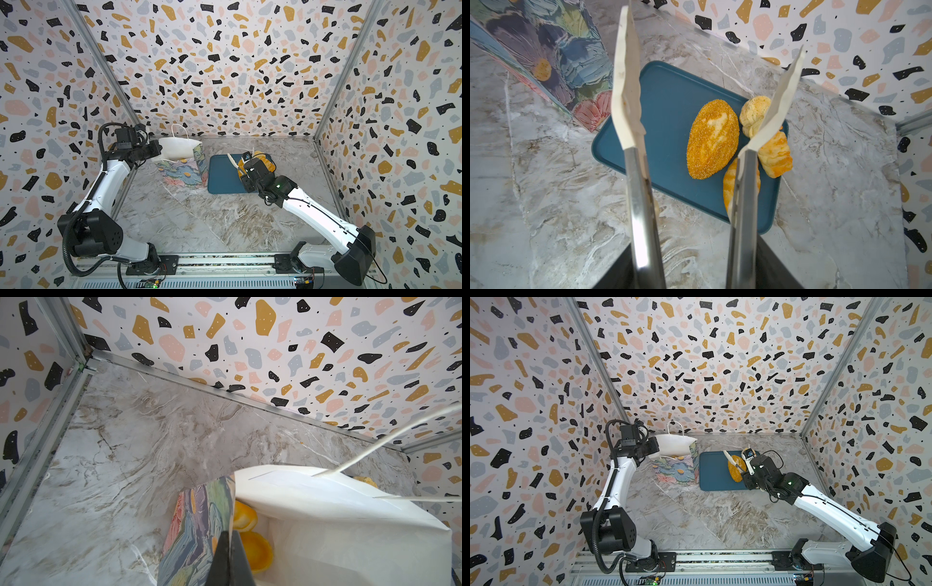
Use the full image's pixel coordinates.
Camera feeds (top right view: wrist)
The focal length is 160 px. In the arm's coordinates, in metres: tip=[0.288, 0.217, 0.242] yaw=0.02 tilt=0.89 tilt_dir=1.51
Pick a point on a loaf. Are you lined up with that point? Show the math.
Loaf: pixel (712, 143)
Spot straight below the gripper: (684, 224)
Error right in the picture ≈ 0.048 m
Error up in the picture ≈ 0.127 m
Picture right, in the arm's axes = (cos(yaw), sin(yaw)) = (cos(0.02), sin(0.02)) = (1.000, 0.020)
Picture up, in the arm's axes = (-sin(yaw), cos(yaw)) = (-0.020, 1.000)
Move = error right * picture right + error up * picture up = 0.048 * (1.000, 0.020) + 0.127 * (-0.020, 1.000) = (0.045, 0.128) m
Goal = tip + move = (0.288, 0.217) + (0.045, 0.128) = (0.333, 0.345) m
Distance to move = sqrt(0.045^2 + 0.128^2) = 0.136 m
Lined up (within 0.02 m)? 0.136 >= 0.02, so no
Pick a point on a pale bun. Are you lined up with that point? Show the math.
Pale bun: pixel (752, 112)
Spot straight below the gripper: (684, 224)
Error right in the picture ≈ 0.137 m
Error up in the picture ≈ 0.198 m
Picture right, in the arm's axes = (cos(yaw), sin(yaw)) = (cos(0.02), sin(0.02)) = (1.000, 0.020)
Picture up, in the arm's axes = (-sin(yaw), cos(yaw)) = (-0.020, 1.000)
Move = error right * picture right + error up * picture up = 0.137 * (1.000, 0.020) + 0.198 * (-0.020, 1.000) = (0.133, 0.201) m
Goal = tip + move = (0.288, 0.217) + (0.133, 0.201) = (0.421, 0.418) m
Distance to move = sqrt(0.133^2 + 0.201^2) = 0.241 m
Lined up (within 0.02 m)? 0.241 >= 0.02, so no
